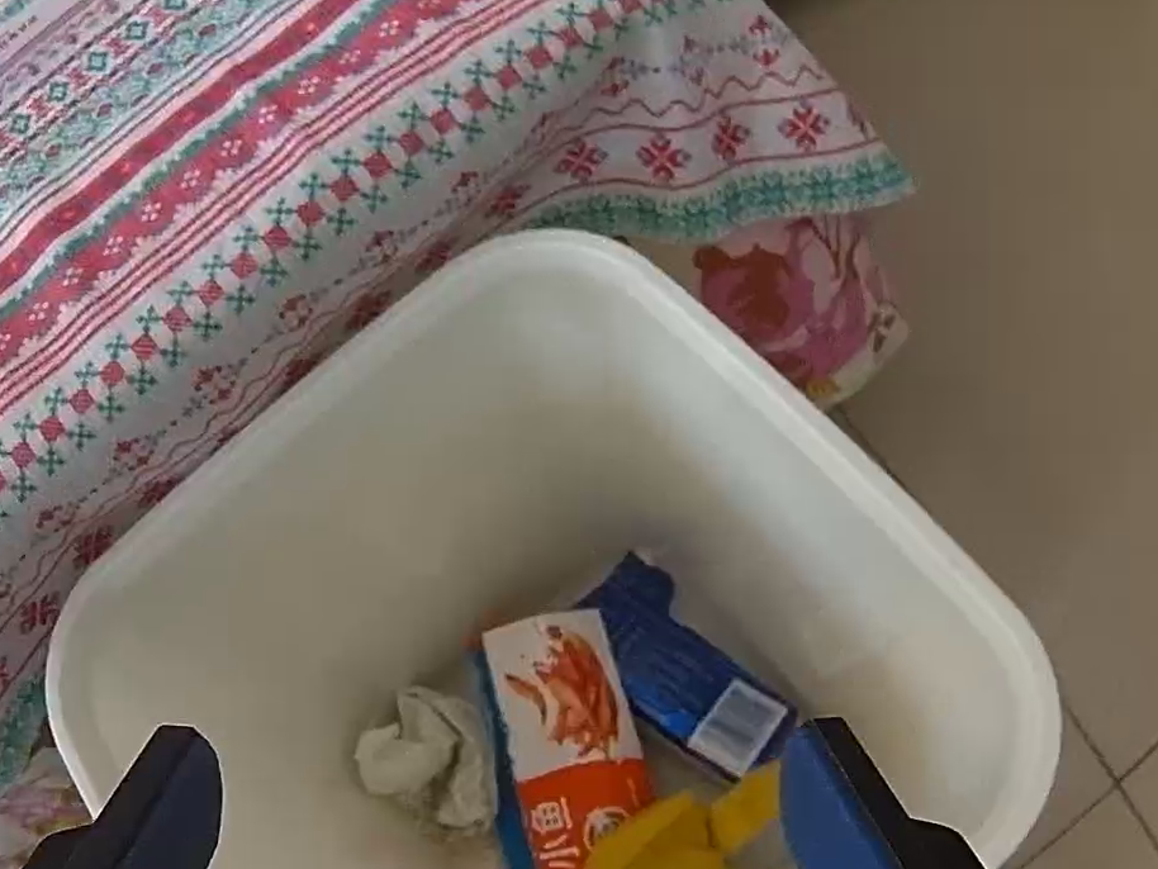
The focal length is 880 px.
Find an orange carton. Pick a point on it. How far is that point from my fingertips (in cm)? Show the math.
Where the fingertips would meet: pixel (508, 709), depth ~ 12.9 cm
Orange carton: pixel (568, 729), depth ~ 36.1 cm
Ahead = object depth - fingertip depth = 36.1 - 12.9 = 23.2 cm
Right of the fingertips ~ 2.7 cm
Down from the fingertips ~ 7.4 cm
Distance = sqrt(ahead**2 + right**2 + down**2) = sqrt(23.2**2 + 2.7**2 + 7.4**2) = 24.5 cm
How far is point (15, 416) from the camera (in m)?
0.220
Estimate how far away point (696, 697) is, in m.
0.379
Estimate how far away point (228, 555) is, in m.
0.273
